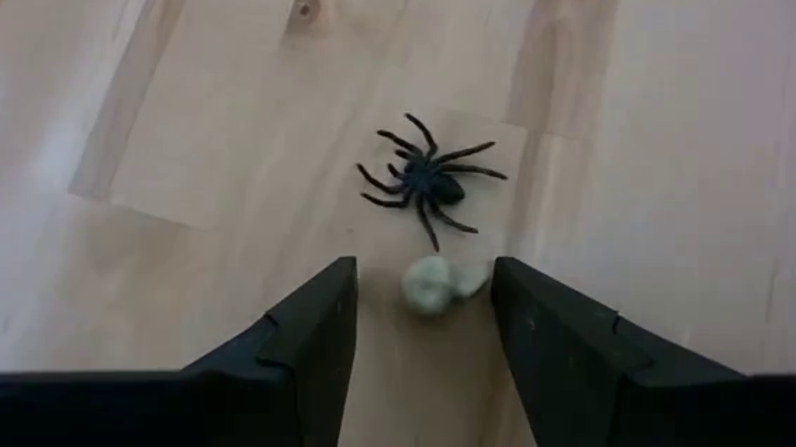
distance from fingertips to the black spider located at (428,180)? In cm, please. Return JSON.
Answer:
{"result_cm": 2.4}
